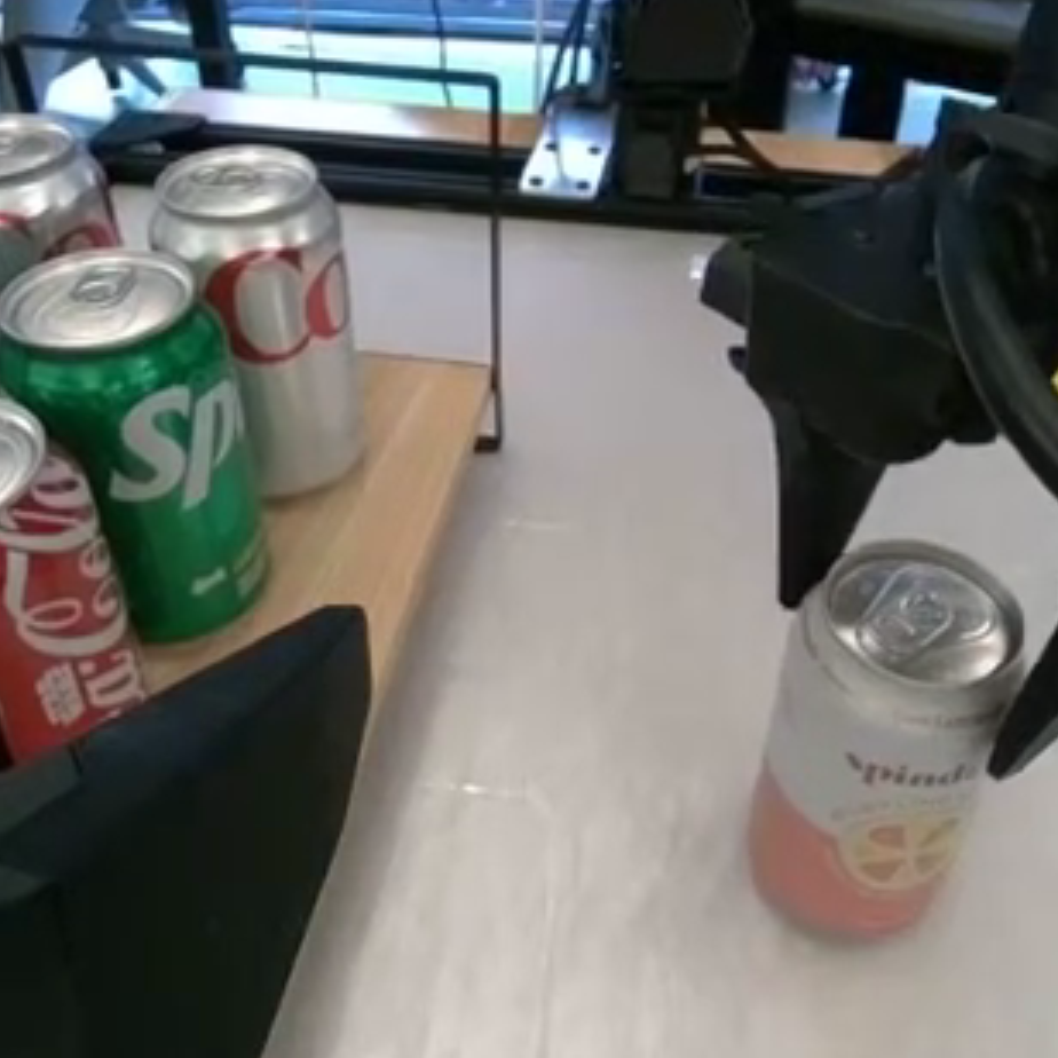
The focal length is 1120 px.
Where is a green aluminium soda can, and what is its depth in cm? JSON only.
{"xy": [115, 365], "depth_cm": 30.9}
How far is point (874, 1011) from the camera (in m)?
0.34
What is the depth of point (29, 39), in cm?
242.0
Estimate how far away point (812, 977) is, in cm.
34.3
